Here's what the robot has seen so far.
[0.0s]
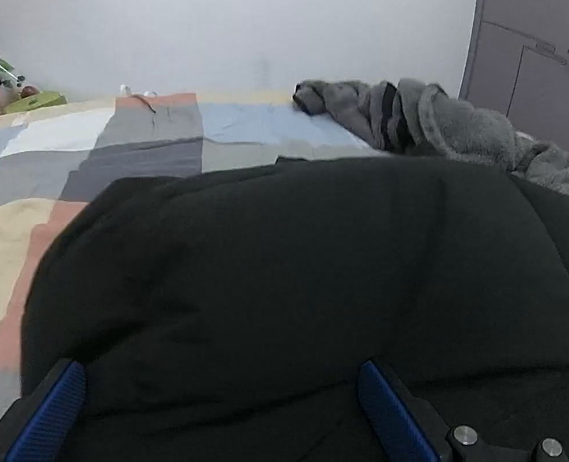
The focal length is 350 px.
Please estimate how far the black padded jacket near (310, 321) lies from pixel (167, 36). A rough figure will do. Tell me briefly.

Straight-line distance, the black padded jacket near (310, 321) to pixel (167, 36): 1575mm.

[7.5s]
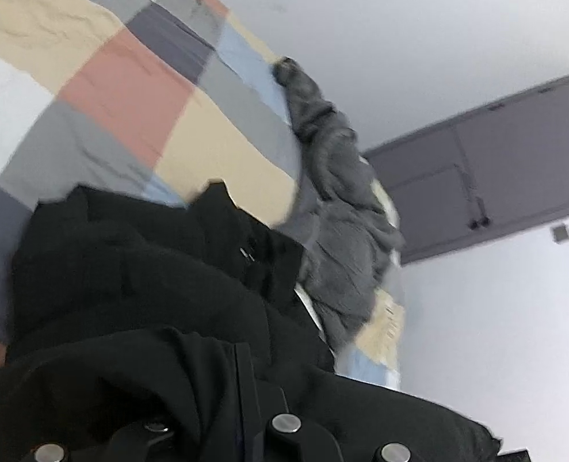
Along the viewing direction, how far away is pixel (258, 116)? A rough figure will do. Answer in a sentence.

Seen from the camera, pixel (258, 116) lies at a depth of 743mm.

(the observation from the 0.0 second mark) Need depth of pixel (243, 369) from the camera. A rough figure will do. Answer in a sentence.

Measured from the camera, pixel (243, 369) is 101mm away.

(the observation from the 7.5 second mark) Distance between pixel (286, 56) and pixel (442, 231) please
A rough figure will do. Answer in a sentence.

The real-world distance between pixel (286, 56) and pixel (442, 231) is approximately 1243mm.

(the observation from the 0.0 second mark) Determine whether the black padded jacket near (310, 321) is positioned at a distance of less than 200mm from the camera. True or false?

true

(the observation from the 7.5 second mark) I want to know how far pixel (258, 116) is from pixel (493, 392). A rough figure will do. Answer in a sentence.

In the real scene, pixel (258, 116) and pixel (493, 392) are separated by 1351mm, point to point.

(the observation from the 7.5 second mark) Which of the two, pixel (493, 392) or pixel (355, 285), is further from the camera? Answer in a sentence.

When pixel (493, 392) and pixel (355, 285) are compared by camera distance, the farther is pixel (493, 392).

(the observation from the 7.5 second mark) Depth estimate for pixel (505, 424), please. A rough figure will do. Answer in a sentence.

Relative to the camera, pixel (505, 424) sits at a depth of 1057mm.

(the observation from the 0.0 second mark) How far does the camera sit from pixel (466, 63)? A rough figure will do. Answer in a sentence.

The camera is separated from pixel (466, 63) by 1630mm.

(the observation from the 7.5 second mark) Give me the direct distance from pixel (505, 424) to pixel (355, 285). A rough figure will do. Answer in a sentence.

In the real scene, pixel (505, 424) and pixel (355, 285) are separated by 1055mm, point to point.

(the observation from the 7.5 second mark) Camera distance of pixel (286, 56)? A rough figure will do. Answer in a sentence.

Measured from the camera, pixel (286, 56) is 1815mm away.

